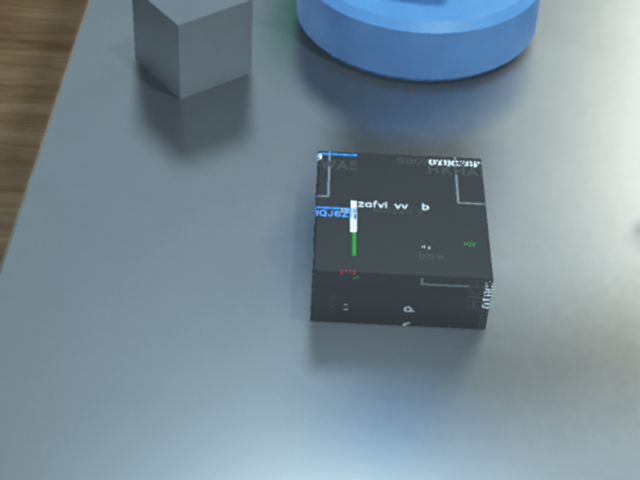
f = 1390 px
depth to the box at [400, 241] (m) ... 0.565
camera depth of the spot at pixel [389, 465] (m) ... 0.513
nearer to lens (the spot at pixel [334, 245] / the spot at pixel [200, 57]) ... spot at pixel [334, 245]
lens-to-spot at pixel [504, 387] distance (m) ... 0.545
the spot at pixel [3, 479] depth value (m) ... 0.500
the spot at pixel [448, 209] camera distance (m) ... 0.582
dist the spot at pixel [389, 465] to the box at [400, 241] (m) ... 0.098
